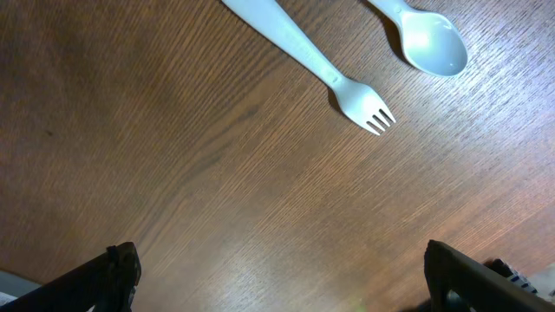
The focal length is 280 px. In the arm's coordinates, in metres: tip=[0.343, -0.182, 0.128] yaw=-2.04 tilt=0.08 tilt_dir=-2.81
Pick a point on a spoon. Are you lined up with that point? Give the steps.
Spoon: pixel (434, 48)
Going straight down, the gripper lands at: (265, 117)
Gap right in the image ≈ 0.113 m
Gap up in the image ≈ 0.051 m
Image right, in the arm's axes = (cos(yaw), sin(yaw)) = (cos(-2.04), sin(-2.04)) = (-0.452, -0.892)
Image up, in the arm's axes = (-sin(yaw), cos(yaw)) = (0.892, -0.452)
Move = gap right * image right + gap up * image up = 0.113 * (-0.452, -0.892) + 0.051 * (0.892, -0.452) = (-0.006, -0.124) m
Target = tip + move = (0.343, -0.182) + (-0.006, -0.124) = (0.337, -0.306) m
Distance to move = sqrt((-0.006)^2 + (-0.124)^2) = 0.124 m
Lined up (within 0.02 m)? 0.124 >= 0.02, so no
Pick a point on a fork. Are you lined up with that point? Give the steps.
Fork: pixel (362, 107)
Going straight down, the gripper lands at: (265, 117)
Gap right in the image ≈ 0.069 m
Gap up in the image ≈ 0.012 m
Image right, in the arm's axes = (cos(yaw), sin(yaw)) = (cos(-2.04), sin(-2.04)) = (-0.452, -0.892)
Image up, in the arm's axes = (-sin(yaw), cos(yaw)) = (0.892, -0.452)
Move = gap right * image right + gap up * image up = 0.069 * (-0.452, -0.892) + 0.012 * (0.892, -0.452) = (-0.020, -0.067) m
Target = tip + move = (0.343, -0.182) + (-0.020, -0.067) = (0.323, -0.249) m
Distance to move = sqrt((-0.020)^2 + (-0.067)^2) = 0.070 m
Lined up (within 0.02 m)? 0.070 >= 0.02, so no
